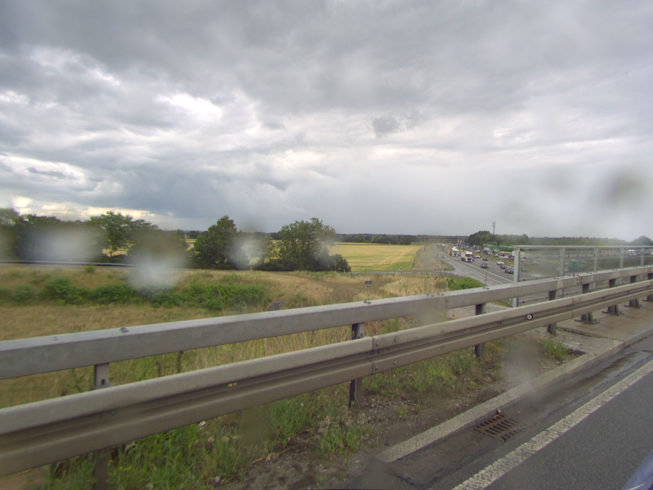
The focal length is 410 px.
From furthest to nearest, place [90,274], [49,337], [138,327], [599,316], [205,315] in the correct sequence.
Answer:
1. [90,274]
2. [205,315]
3. [138,327]
4. [49,337]
5. [599,316]

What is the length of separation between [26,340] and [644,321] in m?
59.0

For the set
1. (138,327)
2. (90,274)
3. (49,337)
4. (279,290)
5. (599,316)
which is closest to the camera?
(599,316)

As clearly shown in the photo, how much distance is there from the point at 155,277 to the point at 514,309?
8210cm

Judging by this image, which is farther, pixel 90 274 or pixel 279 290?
pixel 90 274

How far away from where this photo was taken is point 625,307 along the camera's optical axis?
26.0ft

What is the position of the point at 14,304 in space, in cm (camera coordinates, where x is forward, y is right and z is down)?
(6992, -5151, 940)

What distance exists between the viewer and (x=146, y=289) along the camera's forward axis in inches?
2950

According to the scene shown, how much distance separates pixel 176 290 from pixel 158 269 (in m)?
8.01

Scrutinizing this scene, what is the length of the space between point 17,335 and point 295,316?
33988 mm

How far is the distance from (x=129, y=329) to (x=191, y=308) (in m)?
16.6

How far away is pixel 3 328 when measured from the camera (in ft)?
180

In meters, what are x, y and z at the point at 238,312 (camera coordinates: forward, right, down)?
(65.51, -13.93, 10.36)

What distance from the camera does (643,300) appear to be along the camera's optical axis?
8.91 m

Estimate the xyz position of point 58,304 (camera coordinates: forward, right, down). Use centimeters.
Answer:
(7106, -4521, 961)

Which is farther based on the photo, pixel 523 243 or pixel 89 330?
pixel 89 330

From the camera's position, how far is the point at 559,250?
8.13 meters

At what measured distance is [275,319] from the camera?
60702mm

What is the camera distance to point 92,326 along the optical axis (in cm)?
5679

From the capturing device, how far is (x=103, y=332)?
53119 millimetres

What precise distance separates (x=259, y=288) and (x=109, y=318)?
2266 centimetres

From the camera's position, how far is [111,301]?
7347 centimetres

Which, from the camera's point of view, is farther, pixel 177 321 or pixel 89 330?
pixel 177 321
